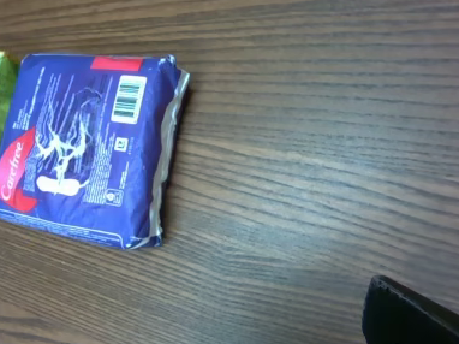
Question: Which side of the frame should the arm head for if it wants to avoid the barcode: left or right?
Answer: Right

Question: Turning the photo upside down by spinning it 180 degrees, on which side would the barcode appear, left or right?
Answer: Right

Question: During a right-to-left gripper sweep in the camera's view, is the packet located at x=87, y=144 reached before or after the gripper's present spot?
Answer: After

